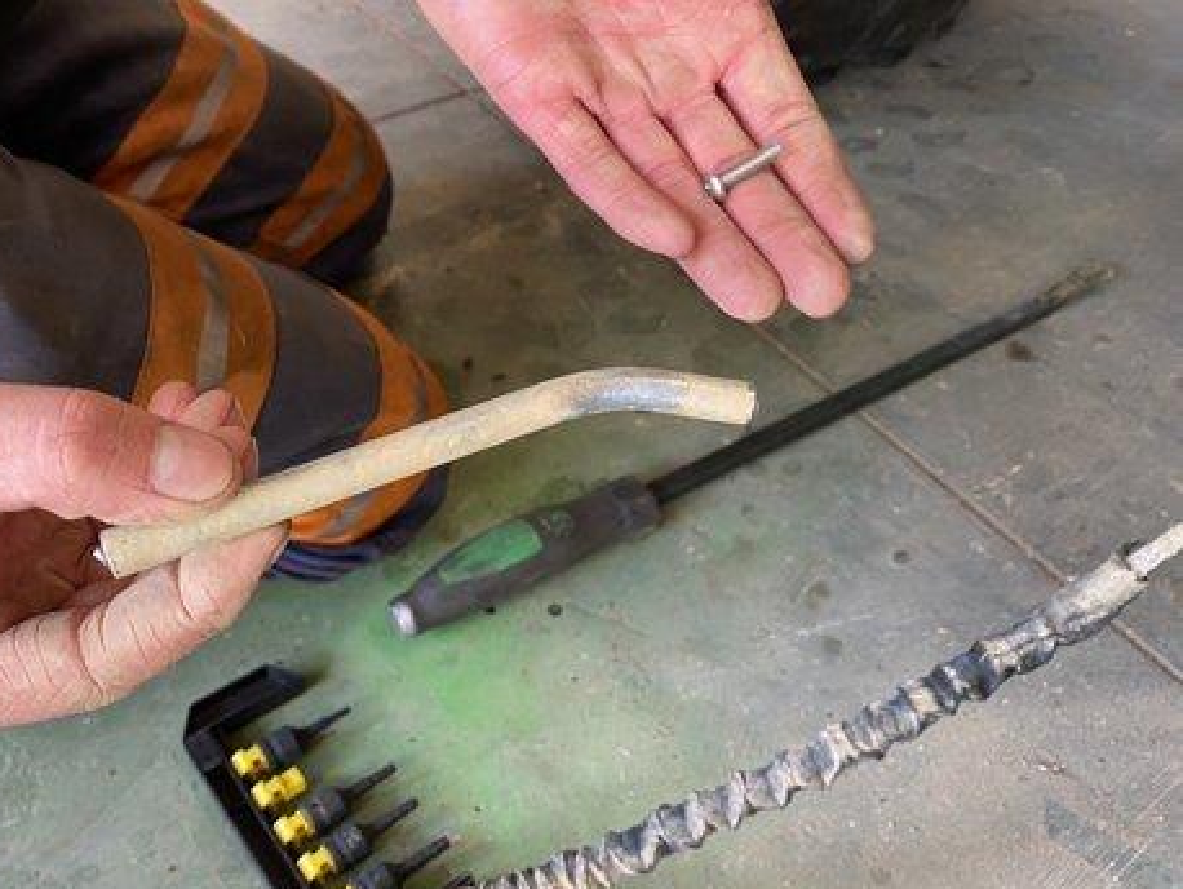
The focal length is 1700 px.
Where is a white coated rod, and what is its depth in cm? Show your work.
Position in the image: (430, 456)
Opposite edges: (99, 549), (745, 383)
Size in pixels = √((745 − 99)² + (549 − 383)²) = 667 px
Actual size ≈ 19.2 cm
Distance = focal length × actual size / size in pixels = 1700 × 19.2 / 667 = 48.9 cm
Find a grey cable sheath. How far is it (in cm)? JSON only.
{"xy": [825, 748], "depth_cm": 57.5}
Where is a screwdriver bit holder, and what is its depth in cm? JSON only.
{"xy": [285, 799], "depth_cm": 64.3}
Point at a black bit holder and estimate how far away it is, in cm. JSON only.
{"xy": [236, 789], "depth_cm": 64.7}
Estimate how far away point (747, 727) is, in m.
0.659
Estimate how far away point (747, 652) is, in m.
0.680
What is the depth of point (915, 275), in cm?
81.6
